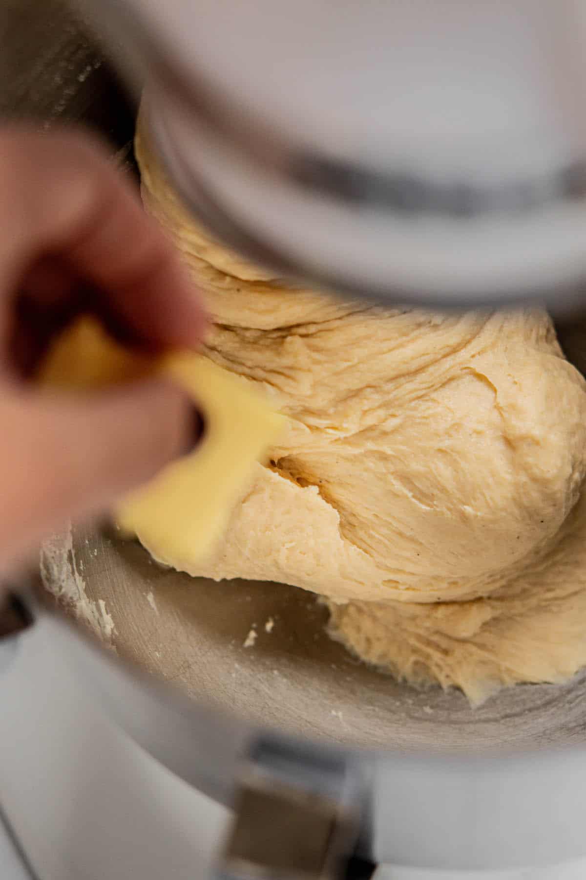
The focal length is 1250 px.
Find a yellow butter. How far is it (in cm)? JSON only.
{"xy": [194, 476], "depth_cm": 23.0}
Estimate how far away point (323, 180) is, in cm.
17.2
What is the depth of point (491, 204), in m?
0.170
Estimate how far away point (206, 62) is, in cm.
16.6
